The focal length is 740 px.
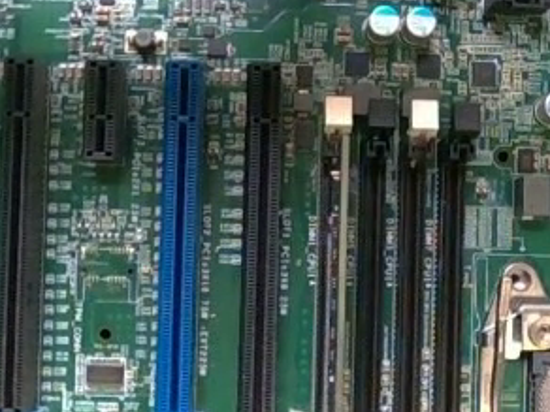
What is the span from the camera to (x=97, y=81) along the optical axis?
0.187 m

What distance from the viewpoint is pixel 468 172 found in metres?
0.195

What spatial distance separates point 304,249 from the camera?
19.3 centimetres

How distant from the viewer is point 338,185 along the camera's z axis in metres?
0.190

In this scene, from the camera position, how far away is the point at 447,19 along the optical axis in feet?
0.646

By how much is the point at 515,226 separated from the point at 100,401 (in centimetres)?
11.7

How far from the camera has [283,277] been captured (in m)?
0.193

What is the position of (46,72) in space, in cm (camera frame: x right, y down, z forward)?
(-5.9, -3.5, 19.2)

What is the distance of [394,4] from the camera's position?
19.7cm

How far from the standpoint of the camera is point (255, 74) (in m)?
0.187

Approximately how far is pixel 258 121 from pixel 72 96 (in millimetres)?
51

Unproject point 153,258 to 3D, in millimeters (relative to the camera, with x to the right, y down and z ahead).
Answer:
(-32, 14, 193)

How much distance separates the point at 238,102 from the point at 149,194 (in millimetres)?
33

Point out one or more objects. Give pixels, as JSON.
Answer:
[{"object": "ram", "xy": [336, 330]}]

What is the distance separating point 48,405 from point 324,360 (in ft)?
0.239
